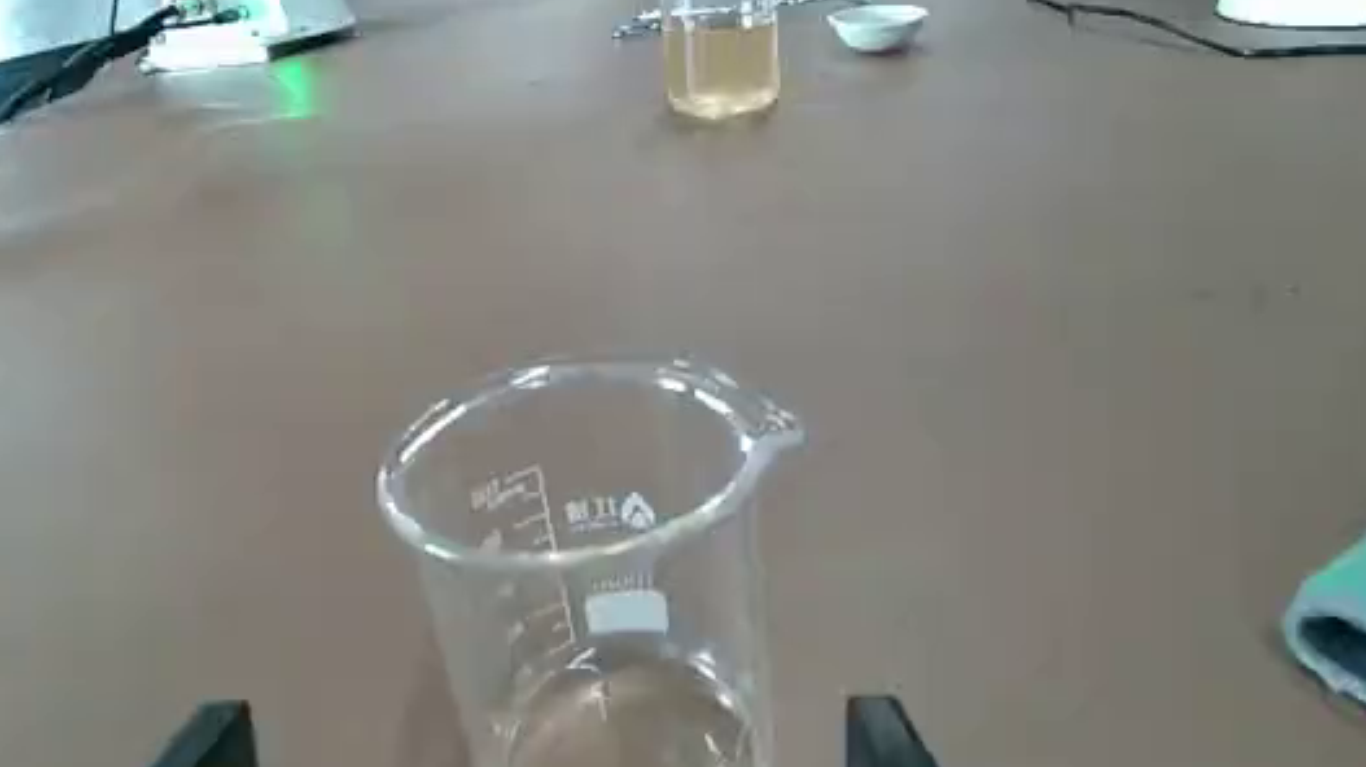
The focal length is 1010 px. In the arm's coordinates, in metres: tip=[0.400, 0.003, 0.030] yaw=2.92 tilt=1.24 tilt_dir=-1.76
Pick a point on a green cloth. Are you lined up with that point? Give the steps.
Green cloth: pixel (1364, 620)
Where the gripper would land, going straight down: (560, 703)
Gap right in the image ≈ 0.141 m
Gap up in the image ≈ 0.023 m
Image right, in the arm's axes = (cos(yaw), sin(yaw)) = (cos(2.92), sin(2.92)) = (-0.976, 0.220)
Image up, in the arm's axes = (-sin(yaw), cos(yaw)) = (-0.220, -0.976)
Move = gap right · image right + gap up · image up = 0.141 · (-0.976, 0.220) + 0.023 · (-0.220, -0.976) = (-0.143, 0.009) m
Goal = tip + move = (0.400, 0.003) + (-0.143, 0.009) = (0.257, 0.012) m
Length of the move = √((-0.143)² + 0.009²) = 0.143 m
Lined up (within 0.02 m)? 0.143 ≥ 0.02, so no
